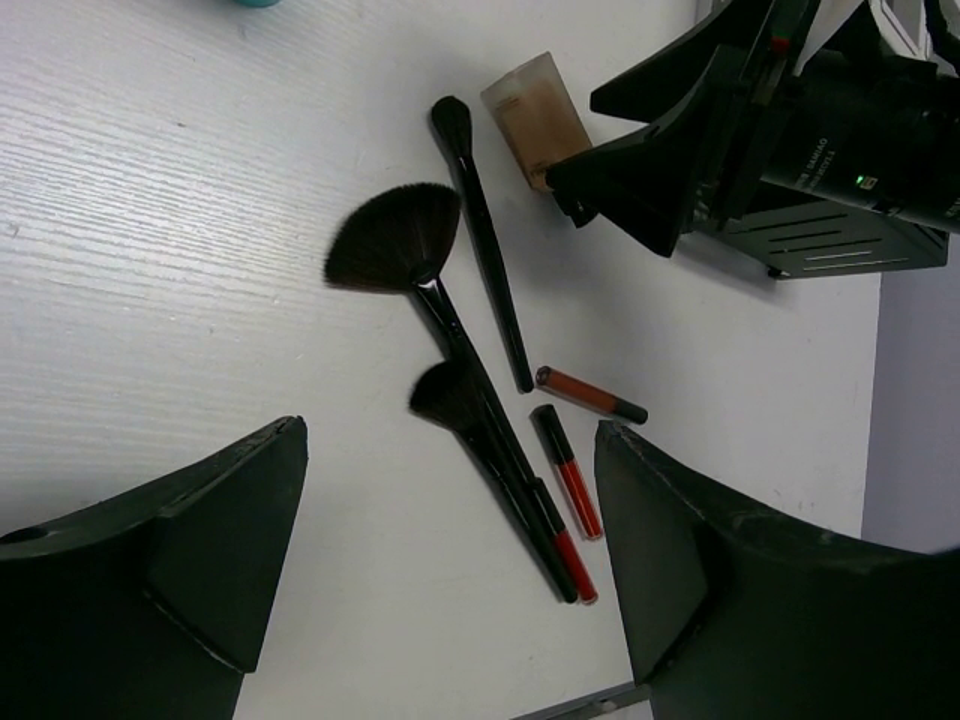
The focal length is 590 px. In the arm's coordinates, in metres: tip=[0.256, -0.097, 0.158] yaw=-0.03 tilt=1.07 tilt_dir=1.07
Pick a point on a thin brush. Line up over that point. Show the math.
Thin brush: pixel (452, 120)
Spot straight below the gripper: (251, 406)
Error right in the picture ≈ 0.100 m
Error up in the picture ≈ 0.149 m
Picture right, in the arm's axes = (cos(yaw), sin(yaw)) = (cos(-0.03), sin(-0.03)) = (1.000, -0.030)
Picture up, in the arm's axes = (-sin(yaw), cos(yaw)) = (0.030, 1.000)
Move = error right * picture right + error up * picture up = 0.100 * (1.000, -0.030) + 0.149 * (0.030, 1.000) = (0.104, 0.146) m
Goal = tip + move = (0.256, -0.097) + (0.104, 0.146) = (0.360, 0.049) m
Distance to move = sqrt(0.104^2 + 0.146^2) = 0.179 m
Already lined up (within 0.02 m)? 0.179 >= 0.02, so no
